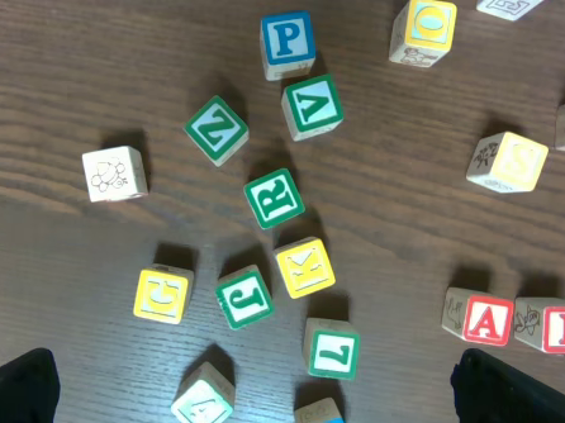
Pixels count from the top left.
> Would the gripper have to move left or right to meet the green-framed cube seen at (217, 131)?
Left.
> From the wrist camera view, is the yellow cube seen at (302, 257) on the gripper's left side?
No.
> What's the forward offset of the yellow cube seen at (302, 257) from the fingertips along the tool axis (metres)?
Roughly 0.151 m.
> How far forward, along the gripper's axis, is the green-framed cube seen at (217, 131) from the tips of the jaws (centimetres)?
Roughly 18.2 cm.
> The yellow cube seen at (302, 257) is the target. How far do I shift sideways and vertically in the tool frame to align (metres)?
0.031 m right; 0.057 m down.
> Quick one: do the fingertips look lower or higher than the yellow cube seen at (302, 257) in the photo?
Lower.
